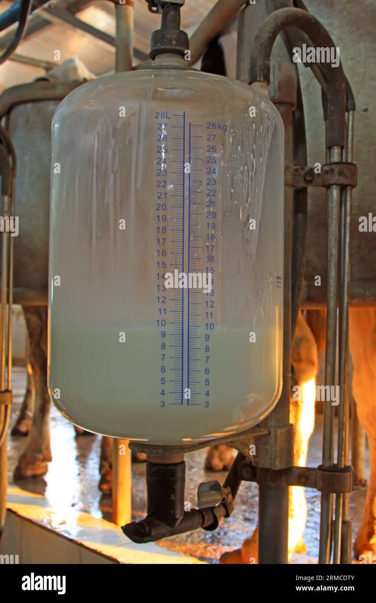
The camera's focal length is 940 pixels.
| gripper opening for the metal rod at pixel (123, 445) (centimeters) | 3 |
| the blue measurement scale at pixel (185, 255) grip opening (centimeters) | 7 |
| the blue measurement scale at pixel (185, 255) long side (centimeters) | 33 |
